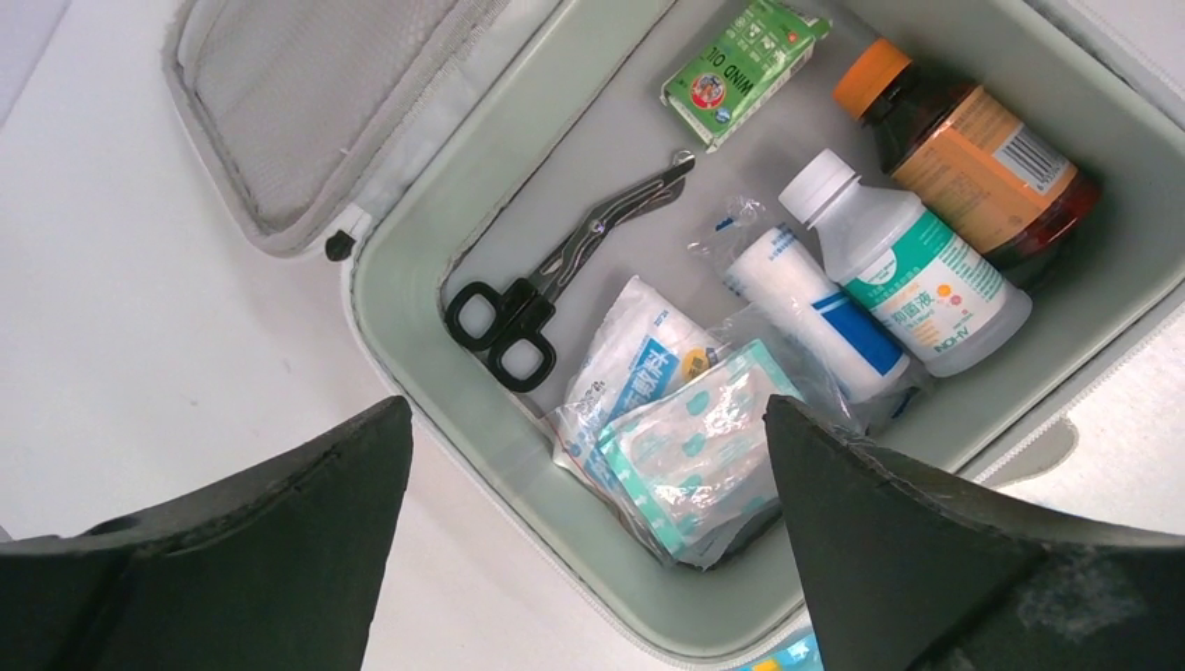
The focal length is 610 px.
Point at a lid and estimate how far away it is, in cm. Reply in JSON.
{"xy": [882, 62], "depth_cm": 23.4}
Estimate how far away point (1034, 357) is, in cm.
20.9
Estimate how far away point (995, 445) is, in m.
0.199
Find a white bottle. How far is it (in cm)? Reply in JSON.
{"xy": [899, 259], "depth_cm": 22.8}
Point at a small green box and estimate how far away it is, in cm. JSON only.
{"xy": [755, 56], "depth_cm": 25.5}
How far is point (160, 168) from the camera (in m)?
0.360
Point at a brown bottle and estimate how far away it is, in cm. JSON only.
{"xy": [1005, 189], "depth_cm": 21.8}
